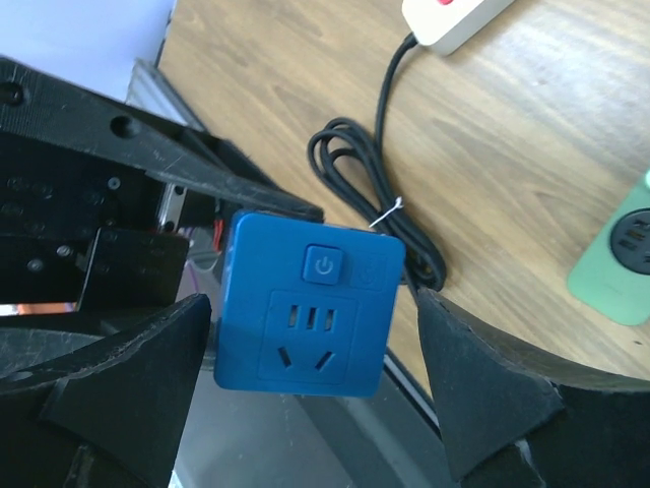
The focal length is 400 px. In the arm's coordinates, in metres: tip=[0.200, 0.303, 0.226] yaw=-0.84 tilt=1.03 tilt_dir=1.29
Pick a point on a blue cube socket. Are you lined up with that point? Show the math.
Blue cube socket: at (310, 289)
Going straight down, the gripper lands at: (312, 298)
Offset right in the picture ≈ 0.011 m
Offset up in the picture ≈ 0.006 m
Picture right, in the arm's axes = (cos(yaw), sin(yaw)) = (cos(-0.84), sin(-0.84)) = (0.667, -0.745)
Picture up, in the arm's axes = (-sin(yaw), cos(yaw)) = (0.745, 0.667)
Move = offset right × picture right + offset up × picture up = 0.011 × (0.667, -0.745) + 0.006 × (0.745, 0.667) = (0.012, -0.004) m
Target = tip + move = (0.200, 0.303) + (0.012, -0.004) = (0.212, 0.299) m
Distance to move = √(0.012² + (-0.004)²) = 0.013 m
Lined up (within 0.02 m)? 0.013 < 0.02, so yes
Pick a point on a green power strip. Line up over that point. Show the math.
Green power strip: at (610, 280)
Going straight down, the gripper lands at: (312, 298)
Offset right in the picture ≈ 0.073 m
Offset up in the picture ≈ -0.007 m (measured in the arm's xy plane; from this camera angle, the point appears above the landing spot)
Picture right, in the arm's axes = (cos(yaw), sin(yaw)) = (cos(-0.84), sin(-0.84)) = (0.667, -0.745)
Picture up, in the arm's axes = (-sin(yaw), cos(yaw)) = (0.745, 0.667)
Move = offset right × picture right + offset up × picture up = 0.073 × (0.667, -0.745) + (-0.007) × (0.745, 0.667) = (0.043, -0.059) m
Target = tip + move = (0.200, 0.303) + (0.043, -0.059) = (0.243, 0.244) m
Distance to move = √(0.043² + (-0.059)²) = 0.073 m
Lined up before moving (within 0.02 m)? 0.073 ≥ 0.02, so no
